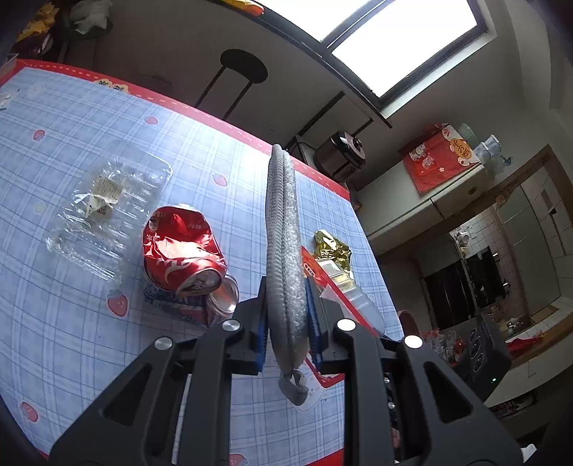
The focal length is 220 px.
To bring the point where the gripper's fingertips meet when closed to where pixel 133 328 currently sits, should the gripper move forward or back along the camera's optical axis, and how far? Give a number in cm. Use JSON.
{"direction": "forward", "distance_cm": 4.2}

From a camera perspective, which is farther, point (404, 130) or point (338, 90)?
point (404, 130)

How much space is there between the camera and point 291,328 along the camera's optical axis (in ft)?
0.275

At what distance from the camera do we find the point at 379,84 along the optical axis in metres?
1.260

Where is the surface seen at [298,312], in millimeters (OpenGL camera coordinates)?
(5, -34, -88)

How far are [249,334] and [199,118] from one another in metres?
0.447

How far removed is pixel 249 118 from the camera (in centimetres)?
123.5

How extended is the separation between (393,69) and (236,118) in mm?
1179

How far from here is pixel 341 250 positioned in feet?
1.423

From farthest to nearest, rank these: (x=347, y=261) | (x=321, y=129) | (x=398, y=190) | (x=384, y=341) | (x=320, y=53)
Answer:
1. (x=398, y=190)
2. (x=321, y=129)
3. (x=320, y=53)
4. (x=347, y=261)
5. (x=384, y=341)

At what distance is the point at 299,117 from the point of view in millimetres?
1292

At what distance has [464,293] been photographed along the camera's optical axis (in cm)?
230.5

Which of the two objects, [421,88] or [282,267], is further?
[421,88]

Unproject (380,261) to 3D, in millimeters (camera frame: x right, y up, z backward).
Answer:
(966, -321, -2122)

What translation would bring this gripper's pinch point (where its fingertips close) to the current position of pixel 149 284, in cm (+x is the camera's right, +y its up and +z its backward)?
(-14.2, -2.1, -6.0)

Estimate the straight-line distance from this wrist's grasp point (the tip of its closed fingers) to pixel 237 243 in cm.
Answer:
20.1

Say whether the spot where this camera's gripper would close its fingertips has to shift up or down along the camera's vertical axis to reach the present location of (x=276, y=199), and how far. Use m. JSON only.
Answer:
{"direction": "up", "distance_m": 0.051}

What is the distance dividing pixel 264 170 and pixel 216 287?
11.33 inches

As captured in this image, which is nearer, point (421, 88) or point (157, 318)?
point (157, 318)

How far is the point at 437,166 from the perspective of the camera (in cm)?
130.3

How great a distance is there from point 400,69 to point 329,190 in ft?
4.581

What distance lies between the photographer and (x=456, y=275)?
2.460 metres

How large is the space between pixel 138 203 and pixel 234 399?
0.892 ft

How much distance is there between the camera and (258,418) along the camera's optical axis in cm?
19.9

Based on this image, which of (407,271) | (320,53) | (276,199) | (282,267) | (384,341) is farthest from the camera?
(407,271)

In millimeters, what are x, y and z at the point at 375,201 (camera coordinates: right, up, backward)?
(736, 237, -1731)

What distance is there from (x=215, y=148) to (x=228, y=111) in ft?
2.229
